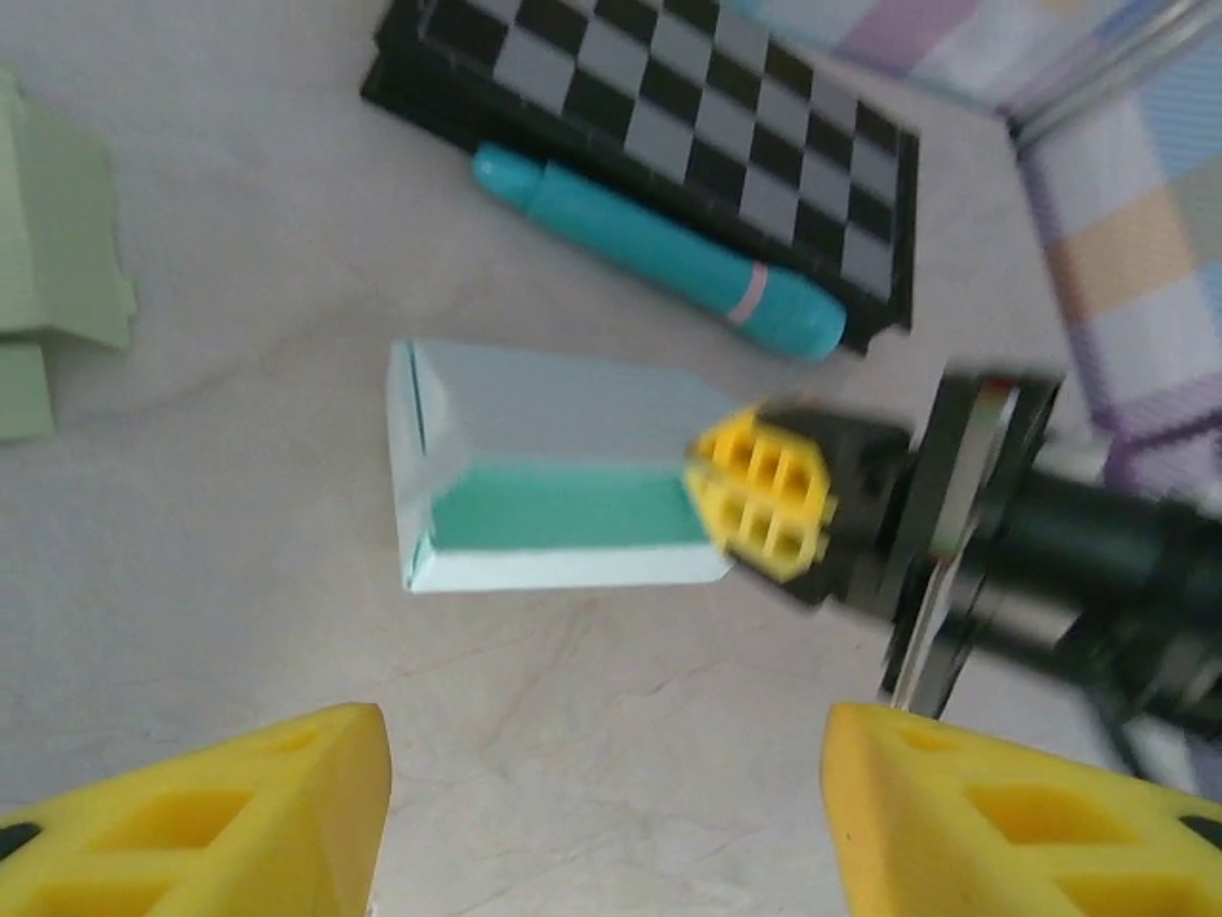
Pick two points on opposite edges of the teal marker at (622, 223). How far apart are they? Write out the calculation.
Actual size ≈ 23.4 cm
Endpoints: (482, 147), (839, 342)
Apparent size = √((839 - 482)² + (342 - 147)²) = 407 px
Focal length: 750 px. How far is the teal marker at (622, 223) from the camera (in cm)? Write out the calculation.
Depth = focal length · actual size / apparent size = 750 · 23.4 / 407 = 43.1 cm
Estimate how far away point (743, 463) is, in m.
0.24
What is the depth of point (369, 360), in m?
0.36
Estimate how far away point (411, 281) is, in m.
0.38
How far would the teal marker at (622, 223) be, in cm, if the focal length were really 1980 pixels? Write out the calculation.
Depth = focal length · actual size / apparent size = 1980 · 23.4 / 407 = 113.8 cm
